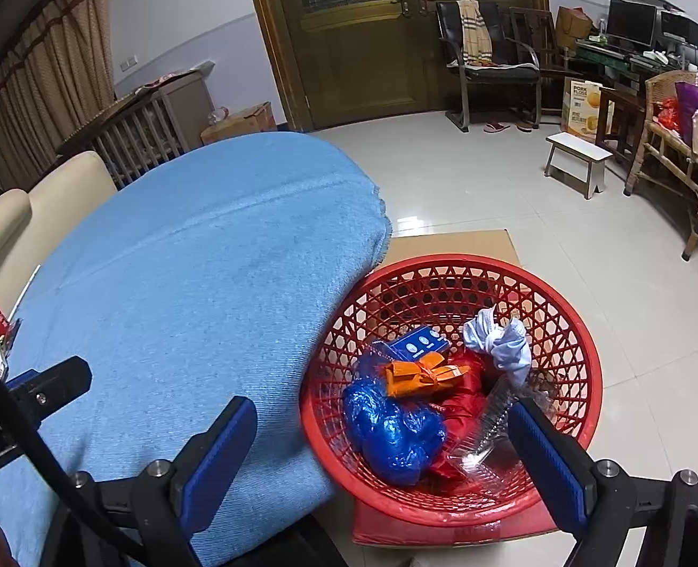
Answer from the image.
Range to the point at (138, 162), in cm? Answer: Approximately 190.7 centimetres
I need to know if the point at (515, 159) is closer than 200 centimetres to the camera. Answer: Yes
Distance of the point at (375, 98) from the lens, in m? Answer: Approximately 2.363 metres
